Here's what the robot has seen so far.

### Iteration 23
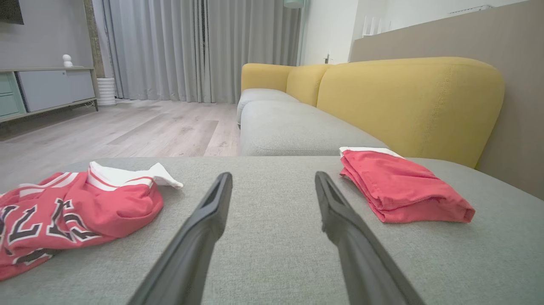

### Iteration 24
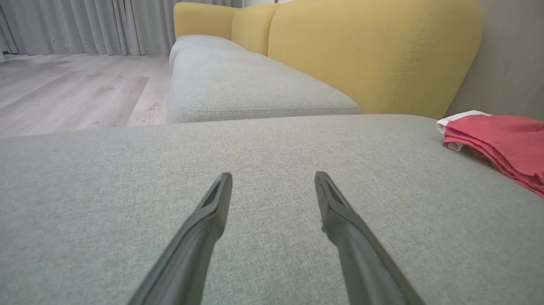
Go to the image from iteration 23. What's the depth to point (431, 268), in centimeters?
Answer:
22.6 cm or so.
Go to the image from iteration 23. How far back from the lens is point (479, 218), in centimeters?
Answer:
31.5 cm.
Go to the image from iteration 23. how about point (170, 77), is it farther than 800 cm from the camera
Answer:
No
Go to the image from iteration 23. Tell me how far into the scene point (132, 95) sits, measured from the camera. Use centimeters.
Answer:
I'd say 345.2 cm.
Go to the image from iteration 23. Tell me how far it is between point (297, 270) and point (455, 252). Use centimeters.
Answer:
About 20.8 cm apart.
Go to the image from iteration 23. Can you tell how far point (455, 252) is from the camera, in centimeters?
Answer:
Estimated at 24.7 cm.
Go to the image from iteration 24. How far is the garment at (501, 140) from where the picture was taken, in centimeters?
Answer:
Somewhere near 27.1 cm.
